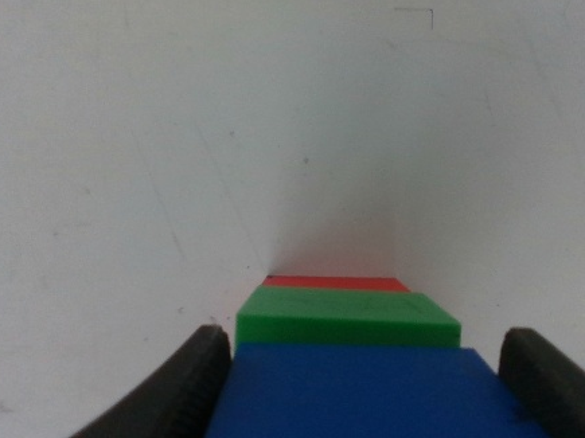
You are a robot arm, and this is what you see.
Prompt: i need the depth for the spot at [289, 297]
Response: 7.3 inches

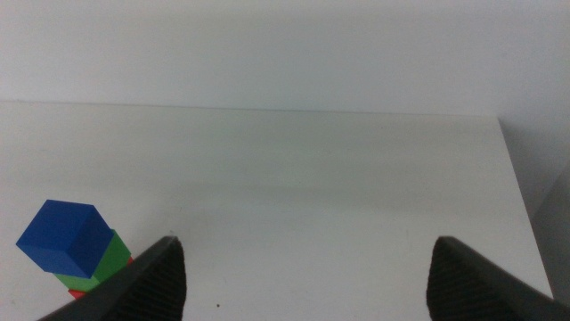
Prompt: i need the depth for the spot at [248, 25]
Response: 23.4 inches

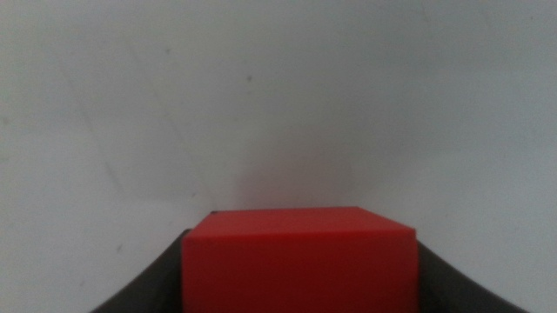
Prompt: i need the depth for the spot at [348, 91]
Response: 6.1 inches

